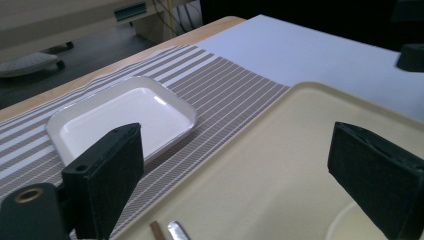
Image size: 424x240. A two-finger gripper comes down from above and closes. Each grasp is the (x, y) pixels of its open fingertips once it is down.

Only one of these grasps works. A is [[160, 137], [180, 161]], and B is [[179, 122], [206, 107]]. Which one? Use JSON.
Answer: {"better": "A", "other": "off_balance"}

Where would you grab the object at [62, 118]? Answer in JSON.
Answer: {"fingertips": [[152, 103], [175, 88]]}

